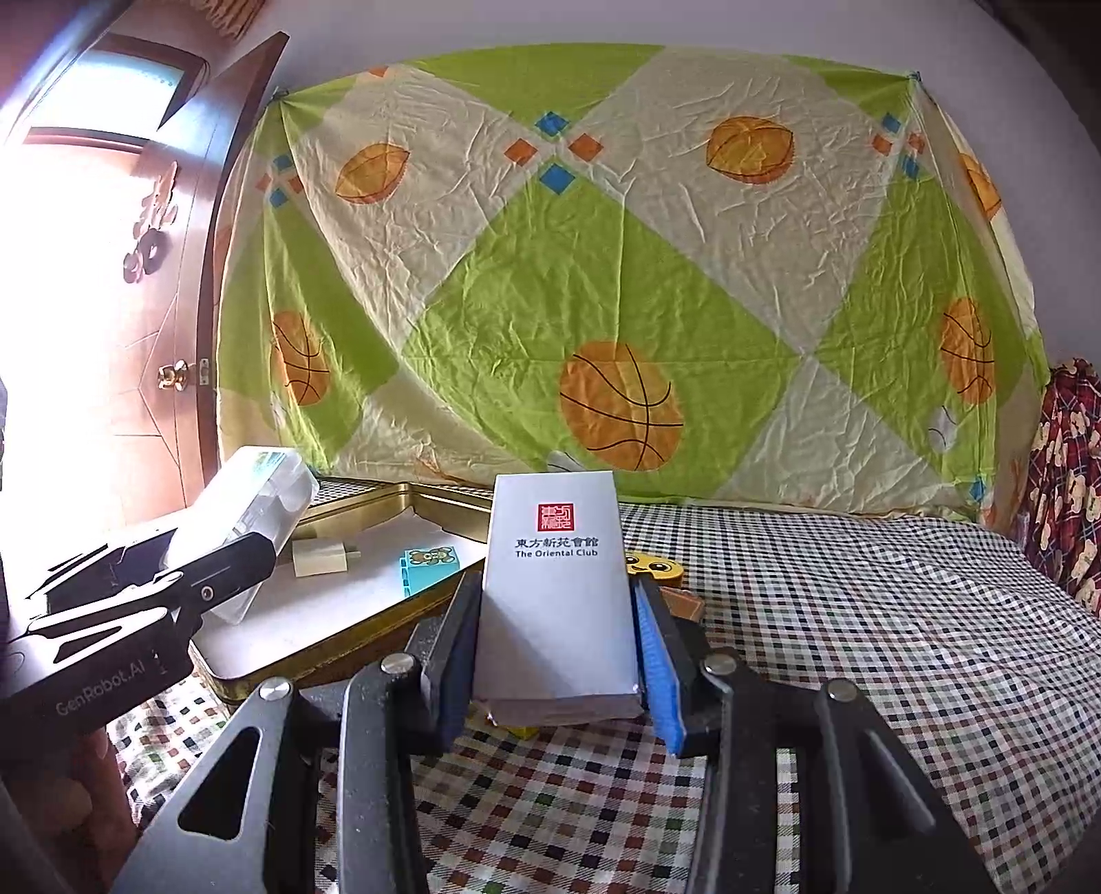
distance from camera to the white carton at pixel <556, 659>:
94 millimetres
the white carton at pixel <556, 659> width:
39 millimetres
